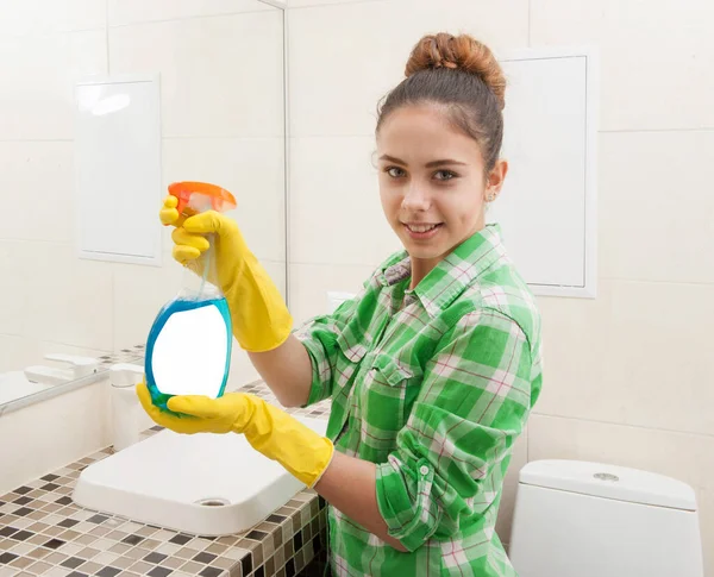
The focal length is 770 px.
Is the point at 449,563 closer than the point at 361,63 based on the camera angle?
Yes

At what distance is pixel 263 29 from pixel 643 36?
0.89 metres

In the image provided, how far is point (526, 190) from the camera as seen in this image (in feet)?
5.74

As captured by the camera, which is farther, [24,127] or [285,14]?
[285,14]

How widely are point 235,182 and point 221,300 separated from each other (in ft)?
3.01

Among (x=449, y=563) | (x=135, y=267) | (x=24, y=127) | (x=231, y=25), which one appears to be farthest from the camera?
(x=231, y=25)

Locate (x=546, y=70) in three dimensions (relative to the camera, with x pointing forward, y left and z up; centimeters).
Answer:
(170, -42, 48)

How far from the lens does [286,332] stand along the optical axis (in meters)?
1.18

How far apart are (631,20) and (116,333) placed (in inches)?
48.9

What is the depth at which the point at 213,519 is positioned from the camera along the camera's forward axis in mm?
1168

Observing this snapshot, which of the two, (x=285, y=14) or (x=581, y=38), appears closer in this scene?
(x=581, y=38)

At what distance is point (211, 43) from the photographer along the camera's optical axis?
1754 mm

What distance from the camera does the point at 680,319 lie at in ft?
5.46

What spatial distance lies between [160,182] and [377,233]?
22.5 inches

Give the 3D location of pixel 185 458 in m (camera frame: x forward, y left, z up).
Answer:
(1.46, 0.33, -0.32)

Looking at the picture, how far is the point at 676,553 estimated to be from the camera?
1531 millimetres

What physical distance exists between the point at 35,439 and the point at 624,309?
1.23m

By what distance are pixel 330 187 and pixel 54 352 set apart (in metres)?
0.85

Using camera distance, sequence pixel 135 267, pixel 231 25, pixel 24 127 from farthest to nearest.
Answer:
pixel 231 25, pixel 135 267, pixel 24 127

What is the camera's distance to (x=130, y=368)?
4.74 ft

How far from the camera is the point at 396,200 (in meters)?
1.05

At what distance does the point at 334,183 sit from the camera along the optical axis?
1966mm

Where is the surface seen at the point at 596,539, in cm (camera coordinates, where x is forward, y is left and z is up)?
(158, -49, -52)
